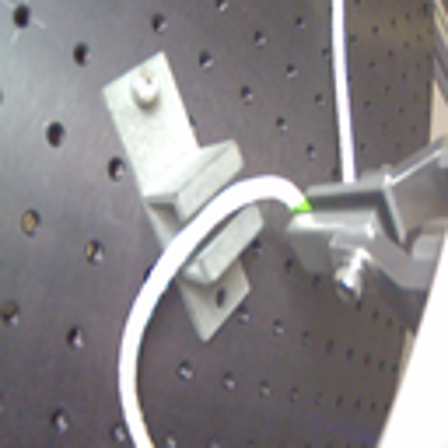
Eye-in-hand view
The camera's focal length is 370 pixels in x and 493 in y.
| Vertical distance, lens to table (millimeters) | 129 |
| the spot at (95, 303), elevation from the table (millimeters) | 0 |
